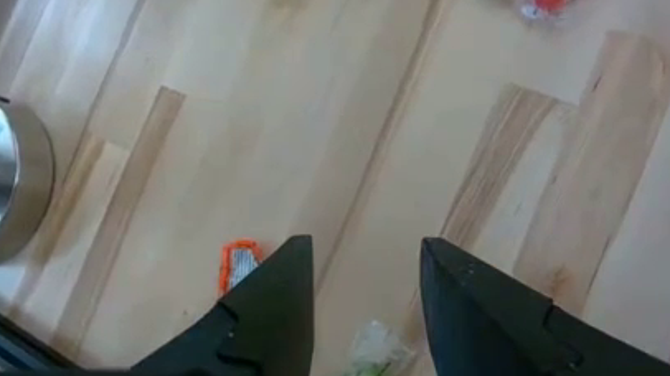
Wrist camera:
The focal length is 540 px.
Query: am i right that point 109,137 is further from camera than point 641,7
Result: Yes.
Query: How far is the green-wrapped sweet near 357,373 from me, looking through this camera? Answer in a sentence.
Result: The green-wrapped sweet near 357,373 lies at roughly 31.7 cm from the camera.
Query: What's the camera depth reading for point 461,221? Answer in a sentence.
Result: The image puts point 461,221 at a depth of 31.4 cm.
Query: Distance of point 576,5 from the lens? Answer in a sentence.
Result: In camera coordinates, point 576,5 has a depth of 31.1 cm.
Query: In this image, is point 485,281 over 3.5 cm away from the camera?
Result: Yes.
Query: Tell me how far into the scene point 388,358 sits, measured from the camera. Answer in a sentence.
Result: The scene depth at point 388,358 is 31.4 cm.
